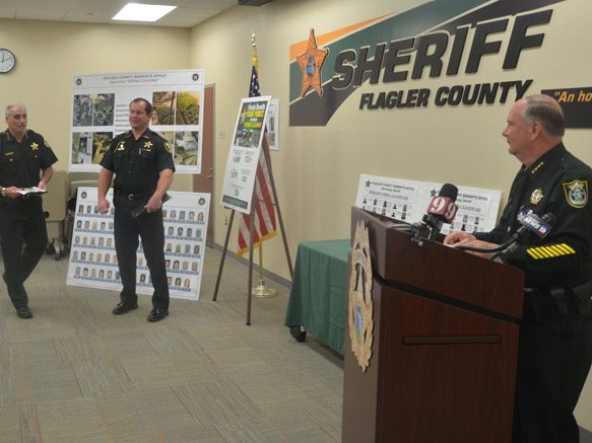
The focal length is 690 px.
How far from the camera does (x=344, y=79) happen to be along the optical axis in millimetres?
5328

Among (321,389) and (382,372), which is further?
(321,389)

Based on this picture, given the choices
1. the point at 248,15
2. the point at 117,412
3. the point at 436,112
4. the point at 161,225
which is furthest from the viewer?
the point at 248,15

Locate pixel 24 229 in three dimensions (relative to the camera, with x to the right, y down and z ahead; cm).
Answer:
(-204, 6, 520)

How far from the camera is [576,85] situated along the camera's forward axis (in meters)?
3.28

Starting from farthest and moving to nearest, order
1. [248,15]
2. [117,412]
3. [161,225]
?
[248,15] > [161,225] > [117,412]

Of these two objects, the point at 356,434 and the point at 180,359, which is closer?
the point at 356,434

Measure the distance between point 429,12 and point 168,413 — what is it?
285 cm

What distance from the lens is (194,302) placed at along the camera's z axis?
580cm

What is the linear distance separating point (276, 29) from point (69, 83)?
11.5ft

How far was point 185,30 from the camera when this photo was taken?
30.1 ft

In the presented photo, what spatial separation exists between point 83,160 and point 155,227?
1598 mm

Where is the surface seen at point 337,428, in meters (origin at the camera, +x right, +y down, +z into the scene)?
(0.21, 1.02, 3.41)

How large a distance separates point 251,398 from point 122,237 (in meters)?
2.00

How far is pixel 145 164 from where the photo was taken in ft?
16.5

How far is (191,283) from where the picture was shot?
5.84 metres

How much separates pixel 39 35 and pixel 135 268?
4539 millimetres

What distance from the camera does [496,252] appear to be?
207 cm

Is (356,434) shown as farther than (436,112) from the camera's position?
No

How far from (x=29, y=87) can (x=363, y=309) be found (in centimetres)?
762

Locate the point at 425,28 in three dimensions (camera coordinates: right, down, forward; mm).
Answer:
(821, -1219, 4359)

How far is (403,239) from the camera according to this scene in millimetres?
1912

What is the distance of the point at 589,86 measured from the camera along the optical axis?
3198 millimetres
